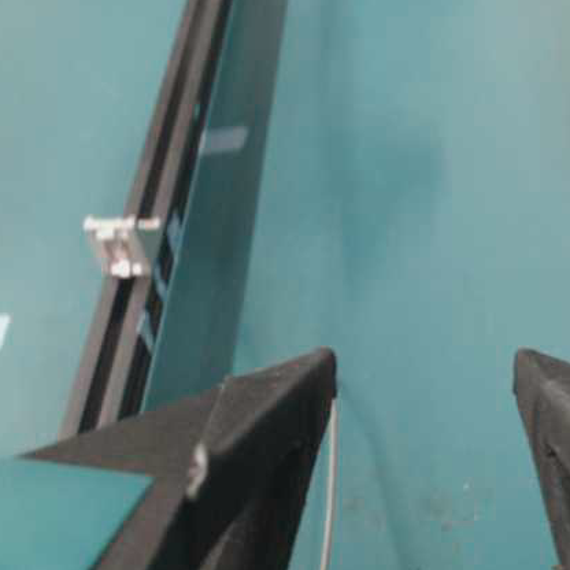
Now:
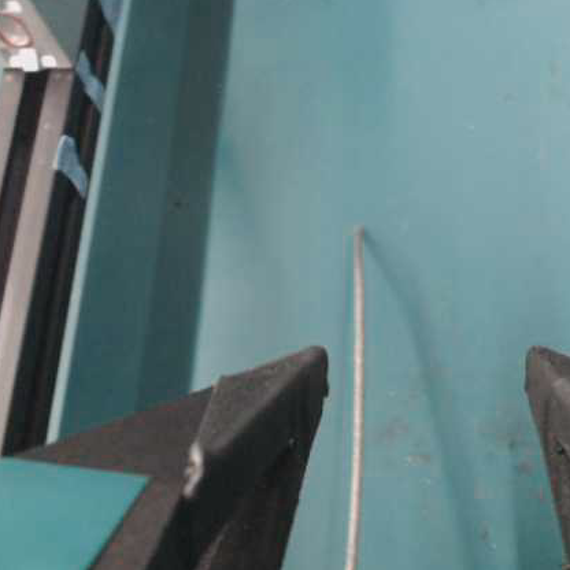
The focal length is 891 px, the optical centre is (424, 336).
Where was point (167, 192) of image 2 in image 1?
[203, 358]
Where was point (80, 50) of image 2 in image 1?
[155, 264]
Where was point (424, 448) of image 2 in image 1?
[377, 516]
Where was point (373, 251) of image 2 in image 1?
[343, 392]
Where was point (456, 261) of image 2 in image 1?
[400, 396]
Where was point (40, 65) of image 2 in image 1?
[131, 272]
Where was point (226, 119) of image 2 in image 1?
[245, 312]
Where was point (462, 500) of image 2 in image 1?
[403, 549]
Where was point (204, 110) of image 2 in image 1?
[230, 306]
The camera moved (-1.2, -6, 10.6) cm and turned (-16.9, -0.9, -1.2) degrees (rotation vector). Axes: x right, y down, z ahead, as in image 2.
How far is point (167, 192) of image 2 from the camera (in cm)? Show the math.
Match in image 1: (203, 358)
Lens distortion: small
Without the rotation = (203, 358) rotated by (16.9, 0.9, 1.2) degrees = (212, 85)
Parallax in y = 85 - 192 = -107 px
Pixels from centre = 85 - 336 = -251 px
Depth = (focal length · move down - pixels from centre · move ahead) / parallax = (891 · (-6) - (-251) · 10.6) / (-107) = (-5346 - (-2660.6)) / (-107) = -2685.4 / (-107) = 25.1 cm
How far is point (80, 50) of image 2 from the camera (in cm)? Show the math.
Match in image 1: (155, 264)
Lens distortion: small
Without the rotation = (155, 264) rotated by (16.9, 0.9, 1.2) degrees = (156, -20)
Parallax in x = 156 - 80 = 76 px
Pixels from centre = 156 - 424 = -268 px
Depth = (focal length · move right - pixels from centre · move ahead) / parallax = (891 · (-1.2) - (-268) · 10.6) / 76 = (-1069.2 - (-2840.8)) / 76 = 1771.6 / 76 = 23.3 cm
